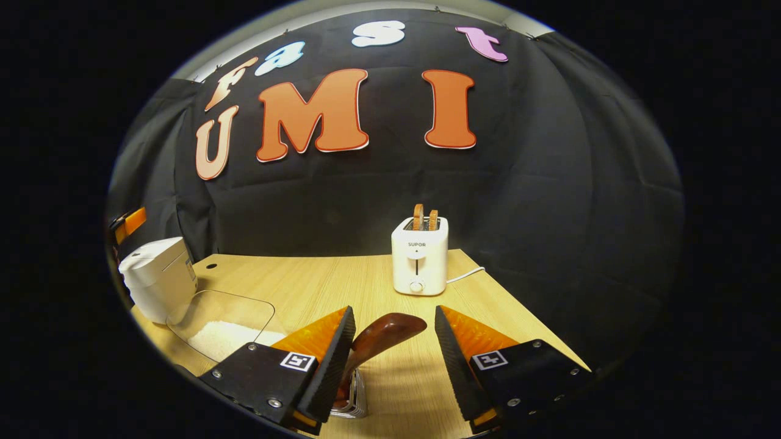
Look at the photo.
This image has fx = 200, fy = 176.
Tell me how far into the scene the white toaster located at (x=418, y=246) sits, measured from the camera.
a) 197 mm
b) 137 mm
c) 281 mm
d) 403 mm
d

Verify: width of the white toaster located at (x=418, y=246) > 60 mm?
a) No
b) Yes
b

